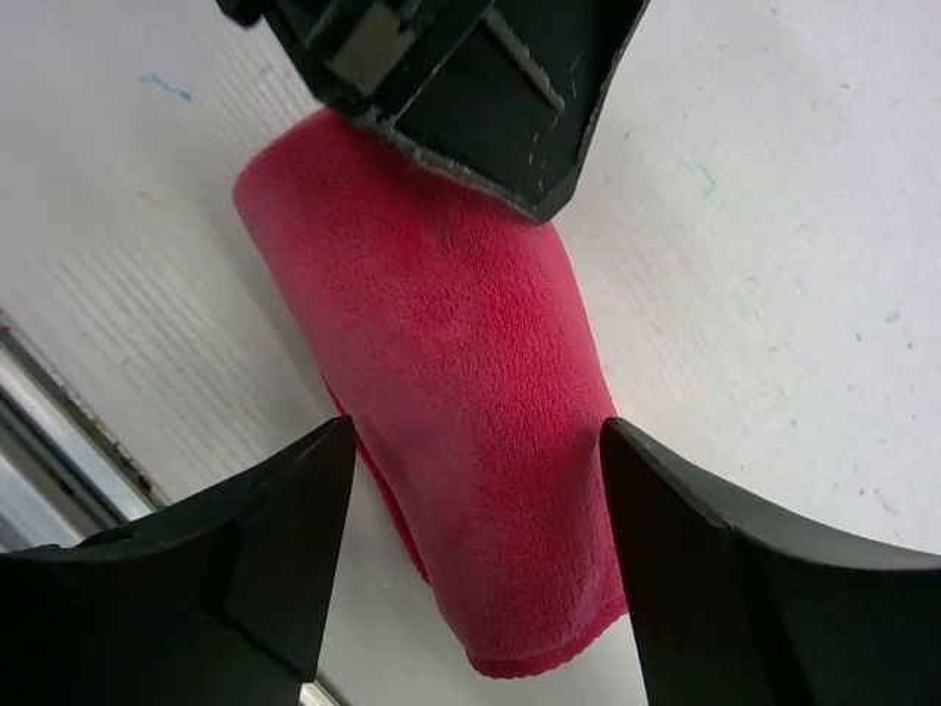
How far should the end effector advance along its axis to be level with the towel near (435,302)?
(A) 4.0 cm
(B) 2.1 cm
(B)
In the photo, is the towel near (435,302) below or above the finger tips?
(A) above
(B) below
(A)
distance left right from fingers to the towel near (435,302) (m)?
0.010 m left.
